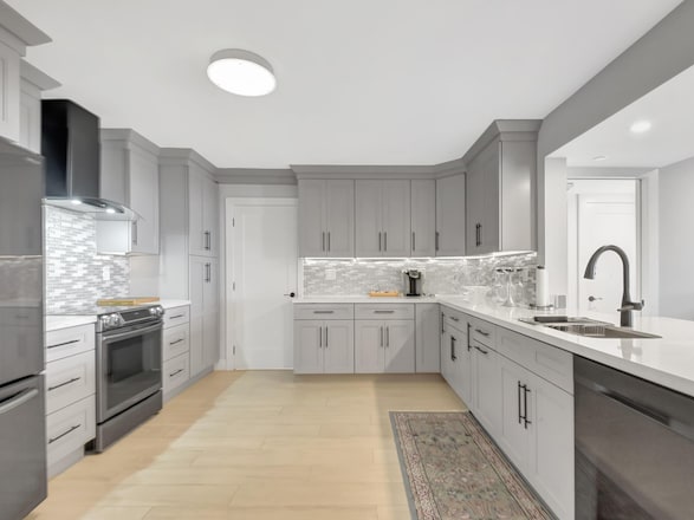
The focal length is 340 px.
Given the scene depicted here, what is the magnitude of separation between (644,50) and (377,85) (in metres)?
1.45

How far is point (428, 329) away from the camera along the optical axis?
3.86m

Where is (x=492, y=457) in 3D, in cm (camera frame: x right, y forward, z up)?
(95, 220, -129)

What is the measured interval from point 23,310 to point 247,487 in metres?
1.46

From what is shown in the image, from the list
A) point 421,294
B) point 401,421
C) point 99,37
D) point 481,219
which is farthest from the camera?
point 421,294

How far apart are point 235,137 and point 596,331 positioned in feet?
10.7

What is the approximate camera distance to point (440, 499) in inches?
72.3

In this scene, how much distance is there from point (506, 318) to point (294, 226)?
2957mm

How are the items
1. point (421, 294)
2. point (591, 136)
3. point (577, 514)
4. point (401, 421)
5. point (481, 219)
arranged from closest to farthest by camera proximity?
point (577, 514)
point (591, 136)
point (401, 421)
point (481, 219)
point (421, 294)

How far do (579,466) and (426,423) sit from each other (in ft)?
4.74

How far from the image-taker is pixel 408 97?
2.44m

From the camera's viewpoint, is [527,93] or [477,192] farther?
[477,192]

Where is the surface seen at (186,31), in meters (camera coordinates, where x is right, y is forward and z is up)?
(-0.83, 1.80, 1.18)

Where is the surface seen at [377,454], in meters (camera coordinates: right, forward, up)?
(0.21, 2.32, -1.32)

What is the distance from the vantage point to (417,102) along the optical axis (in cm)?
251

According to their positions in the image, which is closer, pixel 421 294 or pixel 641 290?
pixel 641 290

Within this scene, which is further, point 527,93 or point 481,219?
point 481,219

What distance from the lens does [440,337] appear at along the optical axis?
381 cm

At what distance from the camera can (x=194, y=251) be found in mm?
3837

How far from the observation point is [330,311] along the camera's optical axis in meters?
3.90

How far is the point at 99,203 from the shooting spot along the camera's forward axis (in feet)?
8.83

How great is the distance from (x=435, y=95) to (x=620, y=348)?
6.30ft

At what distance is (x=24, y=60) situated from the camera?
82.6 inches
